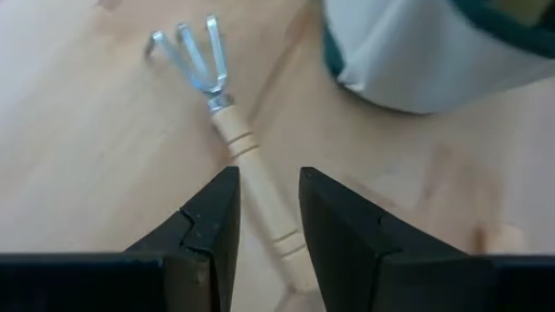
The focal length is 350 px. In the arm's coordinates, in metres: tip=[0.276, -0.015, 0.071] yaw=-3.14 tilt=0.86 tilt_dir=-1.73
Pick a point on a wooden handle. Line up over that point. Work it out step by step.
Wooden handle: at (285, 236)
Spot straight below the gripper: (233, 227)
Error right in the picture ~ 0.021 m
Error up in the picture ~ -0.007 m
Picture right, in the arm's axes = (cos(yaw), sin(yaw)) = (cos(-3.14), sin(-3.14)) = (-1.000, -0.002)
Picture up, in the arm's axes = (-sin(yaw), cos(yaw)) = (0.002, -1.000)
Move = error right * picture right + error up * picture up = 0.021 * (-1.000, -0.002) + (-0.007) * (0.002, -1.000) = (-0.021, 0.007) m
New position = tip + move = (0.276, -0.015) + (-0.021, 0.007) = (0.255, -0.008) m
Distance to move = sqrt((-0.021)**2 + 0.007**2) = 0.022 m
Lined up already (within 0.02 m)? 0.022 >= 0.02, so no
